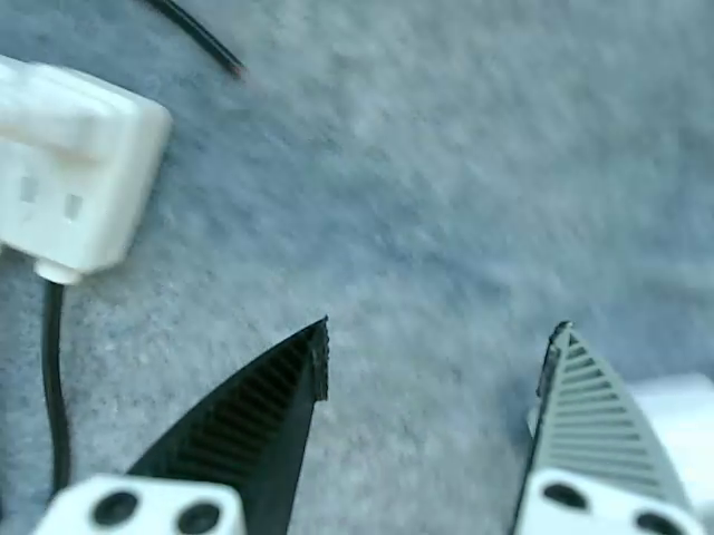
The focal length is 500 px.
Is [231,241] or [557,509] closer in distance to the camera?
[557,509]

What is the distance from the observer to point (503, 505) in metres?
0.17

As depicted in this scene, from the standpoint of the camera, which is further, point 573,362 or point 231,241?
point 231,241

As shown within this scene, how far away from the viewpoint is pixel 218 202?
166 millimetres

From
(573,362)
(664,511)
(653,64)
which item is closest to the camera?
(664,511)

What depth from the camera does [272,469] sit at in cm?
9.1

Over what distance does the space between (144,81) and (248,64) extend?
0.113 feet

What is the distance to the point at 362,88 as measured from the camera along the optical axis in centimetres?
15.9

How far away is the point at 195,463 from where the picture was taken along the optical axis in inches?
3.38

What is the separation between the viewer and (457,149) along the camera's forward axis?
0.525 ft

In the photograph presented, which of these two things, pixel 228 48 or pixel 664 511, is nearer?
pixel 664 511

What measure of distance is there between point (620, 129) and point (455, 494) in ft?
0.43

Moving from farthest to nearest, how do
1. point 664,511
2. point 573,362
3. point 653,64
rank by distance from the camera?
point 653,64 → point 573,362 → point 664,511

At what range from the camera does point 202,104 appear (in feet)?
0.53

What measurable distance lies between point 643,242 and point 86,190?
0.18 meters

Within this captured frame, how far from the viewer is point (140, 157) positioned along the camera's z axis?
160 mm

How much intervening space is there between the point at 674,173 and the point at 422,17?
0.302ft

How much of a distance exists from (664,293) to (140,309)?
172 mm

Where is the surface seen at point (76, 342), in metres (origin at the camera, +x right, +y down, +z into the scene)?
(-0.096, 0.025, 0.174)

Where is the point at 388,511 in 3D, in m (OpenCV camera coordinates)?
(0.012, 0.083, 0.175)

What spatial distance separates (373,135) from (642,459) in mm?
115

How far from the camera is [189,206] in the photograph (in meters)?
0.17

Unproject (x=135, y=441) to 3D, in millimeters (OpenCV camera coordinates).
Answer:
(-77, 60, 178)
